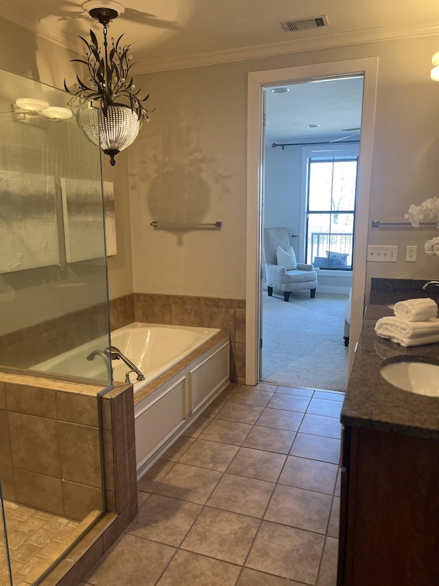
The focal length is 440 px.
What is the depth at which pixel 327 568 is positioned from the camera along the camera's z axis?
1789 millimetres

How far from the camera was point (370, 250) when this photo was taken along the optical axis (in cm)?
306

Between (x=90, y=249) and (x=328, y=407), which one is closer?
(x=90, y=249)

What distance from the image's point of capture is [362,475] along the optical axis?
1.20 metres

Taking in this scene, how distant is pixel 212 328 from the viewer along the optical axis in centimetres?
366

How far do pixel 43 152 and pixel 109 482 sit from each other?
1.58m

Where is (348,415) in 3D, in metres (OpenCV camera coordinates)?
(0.34, 0.33, 1.17)

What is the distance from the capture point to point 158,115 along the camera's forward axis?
3.53 m

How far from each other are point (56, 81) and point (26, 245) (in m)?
1.39

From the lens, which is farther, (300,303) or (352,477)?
(300,303)

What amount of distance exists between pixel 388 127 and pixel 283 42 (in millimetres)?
923

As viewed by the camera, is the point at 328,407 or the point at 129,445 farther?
the point at 328,407

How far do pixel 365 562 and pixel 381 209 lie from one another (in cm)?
232

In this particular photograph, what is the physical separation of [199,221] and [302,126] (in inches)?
142

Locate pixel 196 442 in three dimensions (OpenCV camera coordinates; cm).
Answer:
(-15, 94, 278)

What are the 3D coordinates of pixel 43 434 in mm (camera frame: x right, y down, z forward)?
(-809, 650, 2021)

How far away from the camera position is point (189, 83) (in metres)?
3.39

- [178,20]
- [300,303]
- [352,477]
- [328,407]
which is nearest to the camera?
[352,477]

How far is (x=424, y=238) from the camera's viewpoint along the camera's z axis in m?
2.94

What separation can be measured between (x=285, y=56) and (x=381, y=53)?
65 cm

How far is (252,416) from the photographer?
310 centimetres

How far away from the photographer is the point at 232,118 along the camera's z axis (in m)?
3.32

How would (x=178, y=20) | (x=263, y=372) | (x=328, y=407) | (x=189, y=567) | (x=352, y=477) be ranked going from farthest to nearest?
(x=263, y=372), (x=328, y=407), (x=178, y=20), (x=189, y=567), (x=352, y=477)
